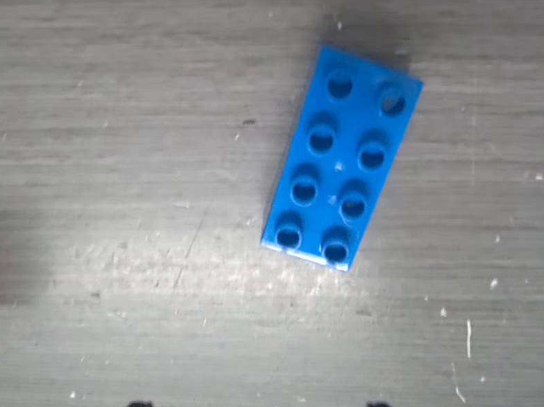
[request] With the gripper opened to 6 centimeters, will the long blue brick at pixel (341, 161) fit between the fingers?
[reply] yes
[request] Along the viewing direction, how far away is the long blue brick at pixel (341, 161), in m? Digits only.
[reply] 0.140
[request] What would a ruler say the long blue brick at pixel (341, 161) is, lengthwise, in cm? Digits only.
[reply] 6.2
